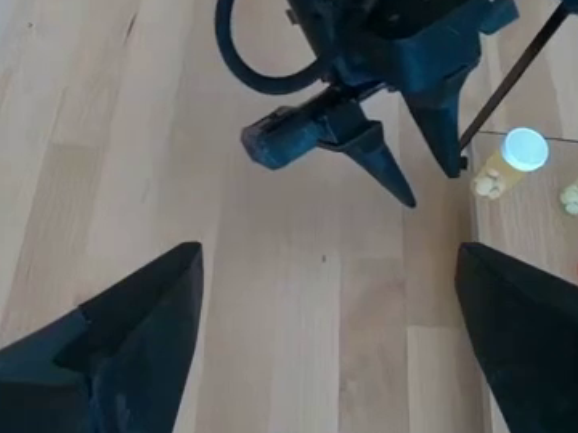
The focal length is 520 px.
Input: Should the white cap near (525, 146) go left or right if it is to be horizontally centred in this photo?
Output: left
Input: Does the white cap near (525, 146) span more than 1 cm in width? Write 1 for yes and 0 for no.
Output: 1
